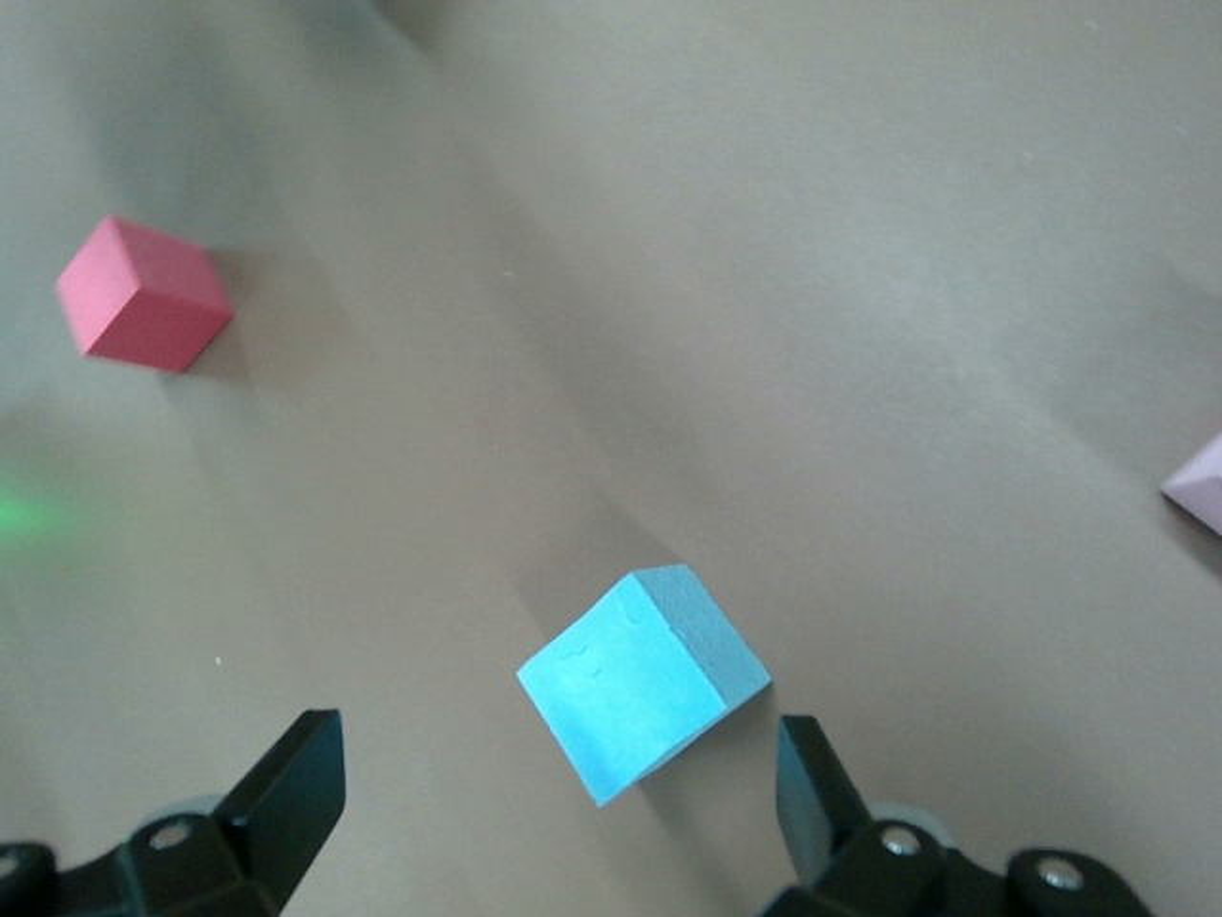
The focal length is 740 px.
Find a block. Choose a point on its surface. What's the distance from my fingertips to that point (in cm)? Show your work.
Where the fingertips would meet: pixel (567, 730), depth ≈ 16.4 cm
Block: pixel (652, 667), depth ≈ 25.4 cm
Forward = object depth − fingertip depth = 25.4 − 16.4 = 9.0 cm
Right of the fingertips ≈ 2.3 cm
Down from the fingertips ≈ 1.1 cm
Straight-line distance = √(forward² + right² + down²) = √(9.0² + 2.3² + 1.1²) = 9.4 cm
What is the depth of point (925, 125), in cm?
28.8
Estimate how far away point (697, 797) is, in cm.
30.6
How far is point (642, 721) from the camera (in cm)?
25.4
